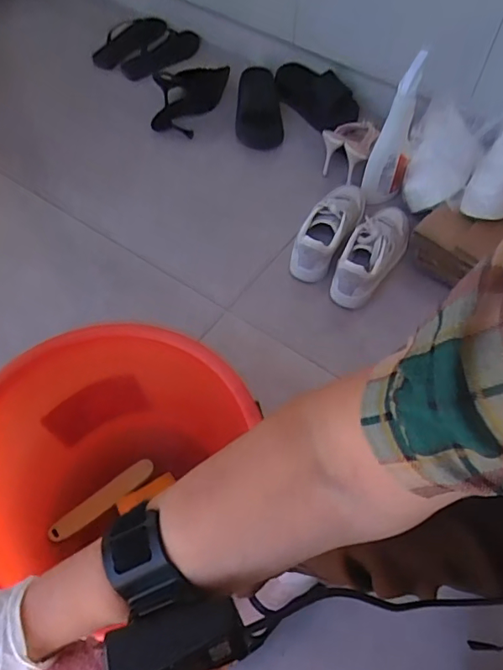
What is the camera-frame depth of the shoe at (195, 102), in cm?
119.2
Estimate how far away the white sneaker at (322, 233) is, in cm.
100.5
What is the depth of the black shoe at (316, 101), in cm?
115.3
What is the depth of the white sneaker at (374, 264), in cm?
96.8
